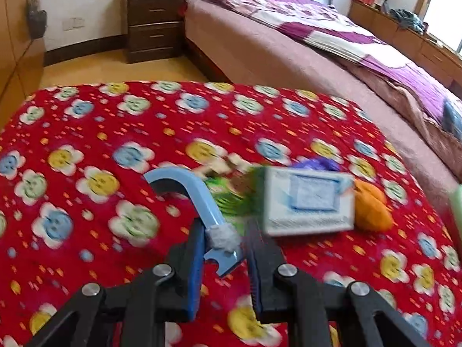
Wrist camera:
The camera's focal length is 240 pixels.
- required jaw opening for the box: 49mm.
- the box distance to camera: 169mm.
